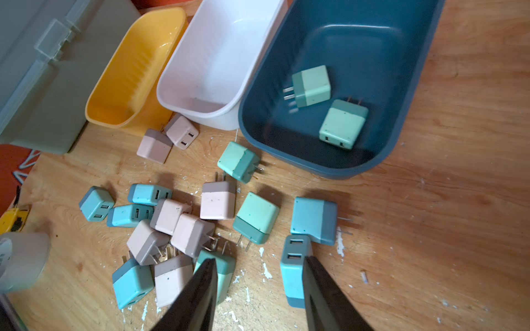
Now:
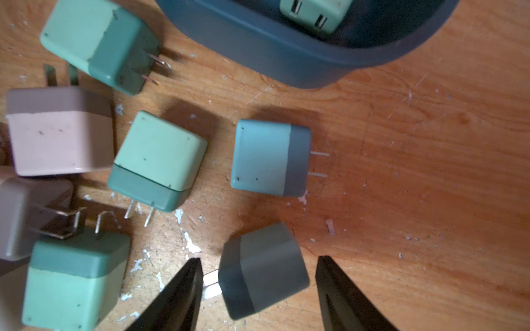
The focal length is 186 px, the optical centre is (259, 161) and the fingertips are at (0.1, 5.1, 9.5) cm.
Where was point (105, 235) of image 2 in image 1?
[225, 255]
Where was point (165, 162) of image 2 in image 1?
[258, 216]
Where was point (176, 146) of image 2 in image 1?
[264, 209]
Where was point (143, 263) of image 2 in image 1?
[239, 279]
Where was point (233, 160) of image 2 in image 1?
[292, 219]
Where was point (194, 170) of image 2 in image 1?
[272, 223]
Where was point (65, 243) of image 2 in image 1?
[210, 253]
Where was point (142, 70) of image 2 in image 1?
[251, 172]
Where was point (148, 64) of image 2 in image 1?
[253, 169]
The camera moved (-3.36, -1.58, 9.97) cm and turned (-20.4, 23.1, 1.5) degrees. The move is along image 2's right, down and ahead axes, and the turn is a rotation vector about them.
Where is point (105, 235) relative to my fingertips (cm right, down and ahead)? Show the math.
Match in image 1: (225, 255)
Lens distortion: small, but non-square pixels can throw off triangulation
Depth ≈ 12.0 cm
Right of the camera ≈ -9.9 cm
Down from the camera ≈ 4.5 cm
Offset = (right, down, depth) - fingertips = (-9.9, 4.5, 12.0) - (0.1, 5.1, 9.5) = (-10.0, -0.6, 2.5) cm
If I closed now, would that point be between the fingertips? no
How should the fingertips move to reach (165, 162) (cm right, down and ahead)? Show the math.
Match in image 1: (258, 216)
Lens distortion: small
Without the rotation = (258, 216) rotated by (20.4, -23.1, -1.5) degrees = (180, 150)
Shift in x = 180 - 165 = 15 px
Pixels from centre = 180 - 259 = -79 px
Depth = (focal length × move right - pixels from centre × move ahead) / shift = (186 × (-3.36) - (-79) × 9.97) / 15 = (-624.96 - (-787.63)) / 15 = 162.67 / 15 = 10.8 cm
Right of the camera = (x - centre x) × depth / focal length = (165 - 259) × 10.8 / 186 = -5.5 cm
Down from the camera = (y - centre y) × depth / focal length = (162 - 161) × 10.8 / 186 = 0.1 cm
Offset = (right, down, depth) - fingertips = (-5.5, 0.1, 10.8) - (0.1, 5.1, 9.5) = (-5.6, -5.0, 1.3) cm
If I closed now, would that point be between the fingertips? no
